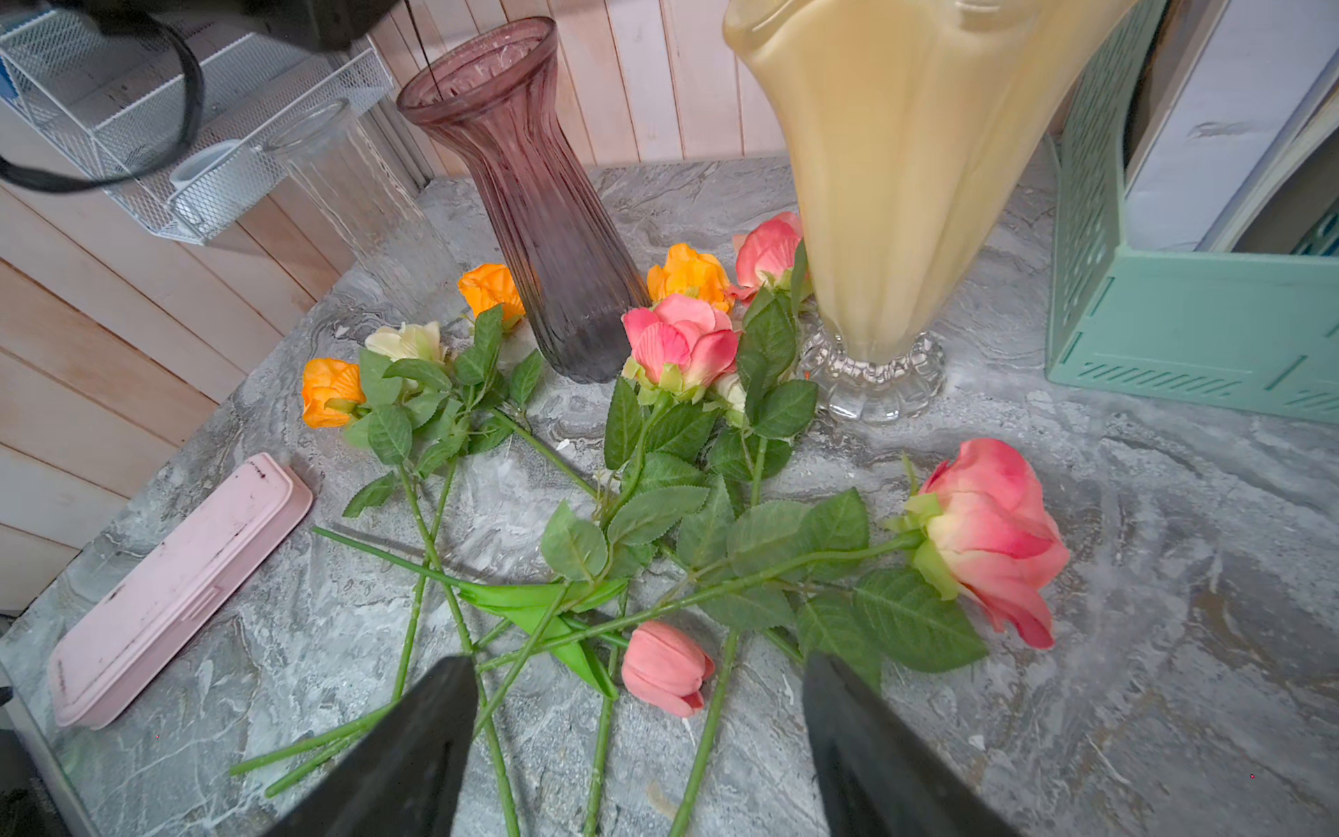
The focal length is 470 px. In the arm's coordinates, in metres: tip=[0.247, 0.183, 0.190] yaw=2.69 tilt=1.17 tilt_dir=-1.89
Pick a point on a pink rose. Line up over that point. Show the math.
Pink rose: pixel (681, 337)
Going straight down, the gripper lands at: (756, 763)
Error right in the image ≈ -0.007 m
Error up in the image ≈ 0.192 m
Image right, in the arm's axes = (cos(yaw), sin(yaw)) = (cos(2.69), sin(2.69)) = (-0.900, 0.436)
Image up, in the arm's axes = (-sin(yaw), cos(yaw)) = (-0.436, -0.900)
Move = error right · image right + error up · image up = -0.007 · (-0.900, 0.436) + 0.192 · (-0.436, -0.900) = (-0.077, -0.176) m
Target = tip + move = (0.247, 0.183) + (-0.077, -0.176) = (0.170, 0.007) m
Distance to move = √((-0.077)² + (-0.176)²) = 0.192 m
Lined up already (within 0.02 m)? 0.192 ≥ 0.02, so no
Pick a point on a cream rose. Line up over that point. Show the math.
Cream rose: pixel (405, 340)
Going straight down, the gripper lands at: (756, 763)
Error right in the image ≈ -0.280 m
Error up in the image ≈ 0.310 m
Image right, in the arm's axes = (cos(yaw), sin(yaw)) = (cos(2.69), sin(2.69)) = (-0.900, 0.436)
Image up, in the arm's axes = (-sin(yaw), cos(yaw)) = (-0.436, -0.900)
Move = error right · image right + error up · image up = -0.280 · (-0.900, 0.436) + 0.310 · (-0.436, -0.900) = (0.117, -0.401) m
Target = tip + move = (0.247, 0.183) + (0.117, -0.401) = (0.364, -0.218) m
Distance to move = √(0.117² + (-0.401)²) = 0.418 m
Lined up already (within 0.02 m)? 0.418 ≥ 0.02, so no
